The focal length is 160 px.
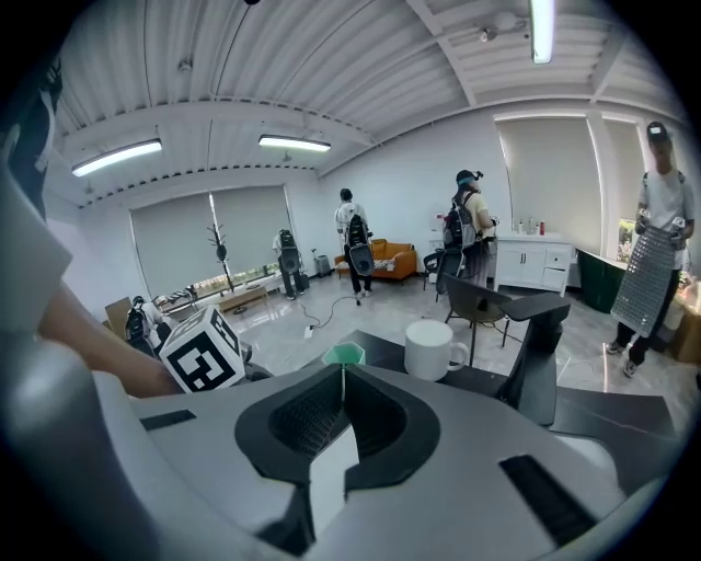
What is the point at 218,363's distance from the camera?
0.399ft

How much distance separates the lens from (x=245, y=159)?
2492mm

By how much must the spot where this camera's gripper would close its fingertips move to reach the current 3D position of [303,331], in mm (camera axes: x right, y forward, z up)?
(-518, 1801, -550)

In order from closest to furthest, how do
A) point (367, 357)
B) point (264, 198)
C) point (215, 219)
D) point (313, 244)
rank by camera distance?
point (367, 357) < point (215, 219) < point (264, 198) < point (313, 244)

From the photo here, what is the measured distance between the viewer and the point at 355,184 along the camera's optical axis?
3.352 m

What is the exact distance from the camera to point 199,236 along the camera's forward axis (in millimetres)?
2631

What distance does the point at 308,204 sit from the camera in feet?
12.775

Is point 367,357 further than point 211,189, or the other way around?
point 211,189

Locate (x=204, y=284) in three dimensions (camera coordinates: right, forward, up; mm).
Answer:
(-2941, 2774, -62)

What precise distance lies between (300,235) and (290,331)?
8.772 ft

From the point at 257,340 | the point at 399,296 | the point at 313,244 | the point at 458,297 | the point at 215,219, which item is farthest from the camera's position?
the point at 313,244

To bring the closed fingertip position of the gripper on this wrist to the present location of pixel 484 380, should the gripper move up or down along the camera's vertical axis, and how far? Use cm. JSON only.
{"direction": "down", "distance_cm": 13.4}

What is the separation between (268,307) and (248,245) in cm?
155.8

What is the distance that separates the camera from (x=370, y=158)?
290.6 centimetres

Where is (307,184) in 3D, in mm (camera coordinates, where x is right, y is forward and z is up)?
(-1021, 3778, 2447)

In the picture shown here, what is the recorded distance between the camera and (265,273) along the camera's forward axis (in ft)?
12.024

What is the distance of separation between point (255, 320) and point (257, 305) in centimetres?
73.3

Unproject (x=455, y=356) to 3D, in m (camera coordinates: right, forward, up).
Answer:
(0.869, 1.135, -0.610)

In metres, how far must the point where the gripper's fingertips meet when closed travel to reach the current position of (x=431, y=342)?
0.212

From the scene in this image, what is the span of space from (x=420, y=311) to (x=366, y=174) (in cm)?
291.2

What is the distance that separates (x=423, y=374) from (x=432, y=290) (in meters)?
2.395

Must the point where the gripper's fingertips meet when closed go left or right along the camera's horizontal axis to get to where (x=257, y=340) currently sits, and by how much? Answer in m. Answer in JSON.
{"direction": "left", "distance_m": 1.095}

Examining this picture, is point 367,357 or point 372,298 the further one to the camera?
point 372,298

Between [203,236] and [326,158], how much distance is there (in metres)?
3.198

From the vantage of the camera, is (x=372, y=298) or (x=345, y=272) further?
(x=345, y=272)

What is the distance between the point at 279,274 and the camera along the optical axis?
3.569 metres

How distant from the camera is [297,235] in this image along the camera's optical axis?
3.857m
